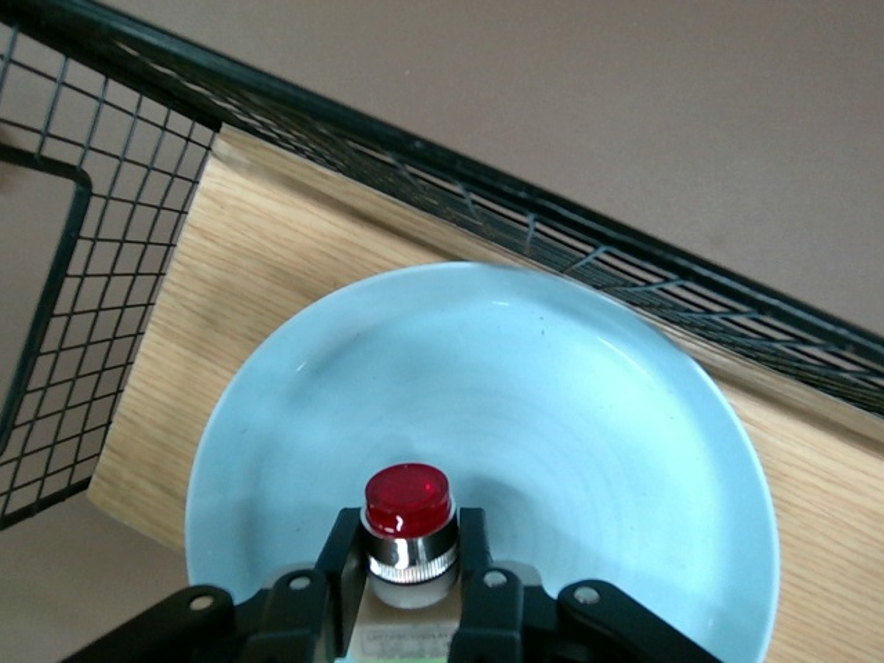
<question>Please say whether the wooden board seen at x=281, y=231 appears left or right of the plate seen at x=569, y=421 in the photo.</question>
<answer>left</answer>
<question>Would a person carrying the plate seen at x=569, y=421 over to the red button have to move it toward the right or the left side of the photo?</question>
<answer>left</answer>
<question>To place the wooden board seen at x=281, y=231 at the red button, would a person move it down or up in the picture?</question>
<answer>down</answer>
<question>Is the red button broader than 5 centimeters? Write 1 for yes and 0 for no.</question>
<answer>0</answer>
<question>Which vertical direction in the frame gets the plate seen at x=569, y=421 over to the wooden board seen at x=281, y=231?</question>
<answer>up</answer>
